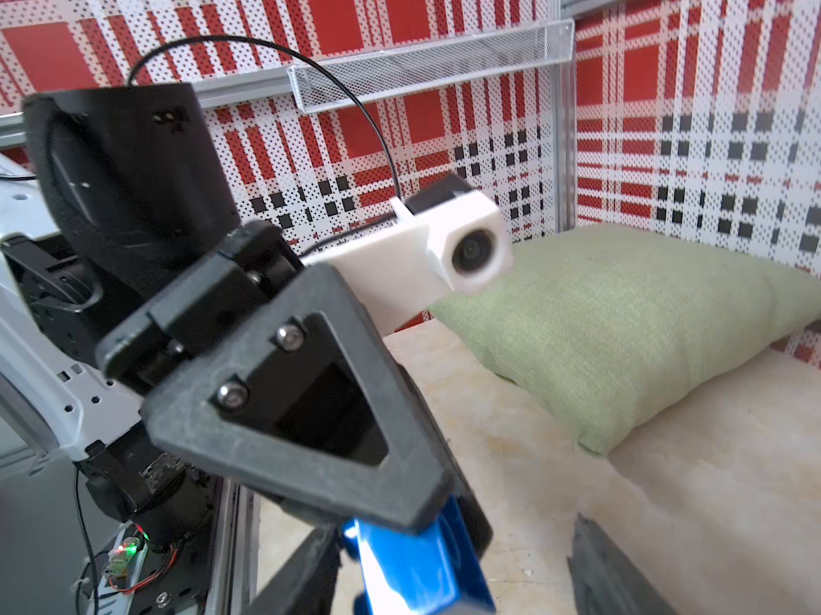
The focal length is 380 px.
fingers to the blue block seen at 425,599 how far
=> Around 0.017 m
